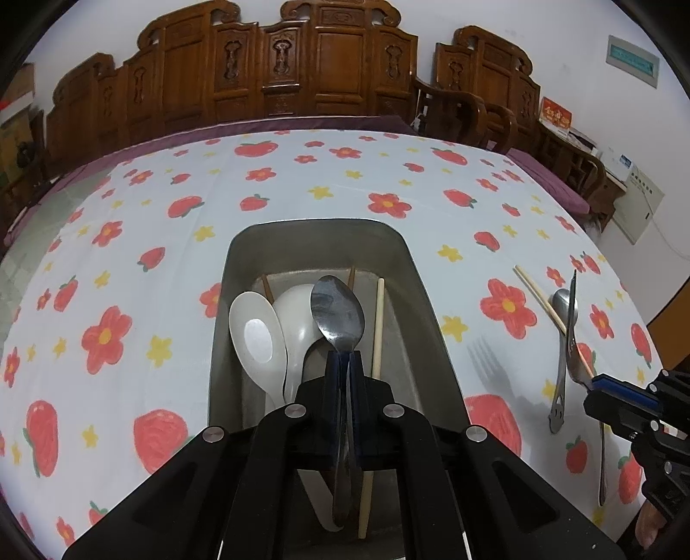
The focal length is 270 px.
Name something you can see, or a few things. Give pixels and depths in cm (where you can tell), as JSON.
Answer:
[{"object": "fork", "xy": [572, 327]}, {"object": "shiny steel spoon", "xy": [337, 316], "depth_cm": 14.0}, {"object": "open rectangular steel tin", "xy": [311, 234], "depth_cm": 19.7}]

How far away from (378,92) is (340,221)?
43.60 inches

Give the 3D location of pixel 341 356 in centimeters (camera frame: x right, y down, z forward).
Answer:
(-0.1, 2.9, 11.6)

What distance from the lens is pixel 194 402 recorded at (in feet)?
0.49

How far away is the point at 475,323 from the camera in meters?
0.21

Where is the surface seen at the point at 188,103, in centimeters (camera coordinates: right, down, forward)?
(-68.7, -83.5, 79.2)

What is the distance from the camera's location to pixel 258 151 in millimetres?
397

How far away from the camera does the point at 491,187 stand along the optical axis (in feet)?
1.30

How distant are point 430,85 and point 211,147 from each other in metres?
0.88

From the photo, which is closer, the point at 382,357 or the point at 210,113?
the point at 382,357

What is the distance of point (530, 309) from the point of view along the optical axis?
0.23 metres

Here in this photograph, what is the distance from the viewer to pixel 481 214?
32.6cm

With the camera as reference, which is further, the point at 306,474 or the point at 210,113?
the point at 210,113

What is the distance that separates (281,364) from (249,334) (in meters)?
0.03

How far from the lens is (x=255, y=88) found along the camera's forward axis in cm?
82.6

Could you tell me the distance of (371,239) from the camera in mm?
202

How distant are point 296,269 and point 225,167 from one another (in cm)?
26.5

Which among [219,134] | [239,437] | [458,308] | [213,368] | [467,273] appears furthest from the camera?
[219,134]
